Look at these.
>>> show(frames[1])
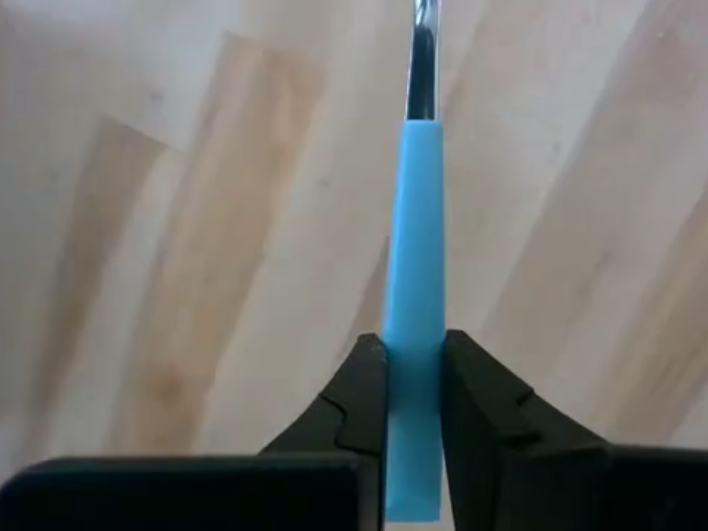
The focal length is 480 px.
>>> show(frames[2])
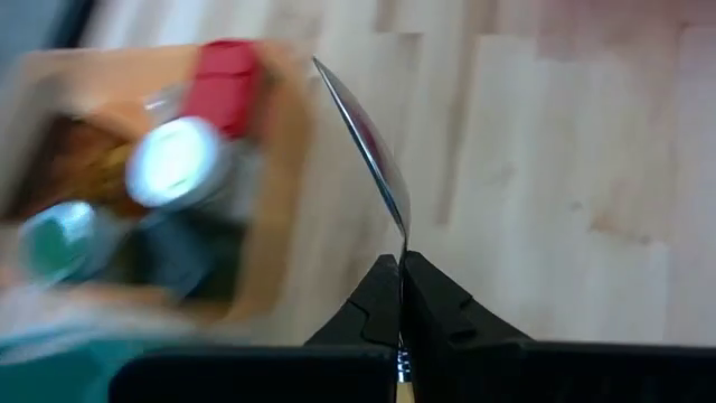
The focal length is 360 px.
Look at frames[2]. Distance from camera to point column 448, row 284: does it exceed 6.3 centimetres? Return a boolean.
True
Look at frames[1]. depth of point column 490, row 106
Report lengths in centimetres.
Its depth is about 16.6 centimetres.
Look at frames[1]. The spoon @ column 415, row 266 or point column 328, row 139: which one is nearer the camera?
The spoon @ column 415, row 266 sits closer.
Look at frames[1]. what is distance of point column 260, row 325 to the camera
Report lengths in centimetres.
I'd say 19.9 centimetres.
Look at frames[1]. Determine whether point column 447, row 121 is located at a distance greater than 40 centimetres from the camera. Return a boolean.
False
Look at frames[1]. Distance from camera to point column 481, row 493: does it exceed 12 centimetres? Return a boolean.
False
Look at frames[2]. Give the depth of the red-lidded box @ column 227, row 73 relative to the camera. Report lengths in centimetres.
It's about 21.9 centimetres away.
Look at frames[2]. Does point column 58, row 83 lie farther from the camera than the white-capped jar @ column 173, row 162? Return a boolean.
True
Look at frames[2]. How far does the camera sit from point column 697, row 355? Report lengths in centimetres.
Close to 3.5 centimetres.
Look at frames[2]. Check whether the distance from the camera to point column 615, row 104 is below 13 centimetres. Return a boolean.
False
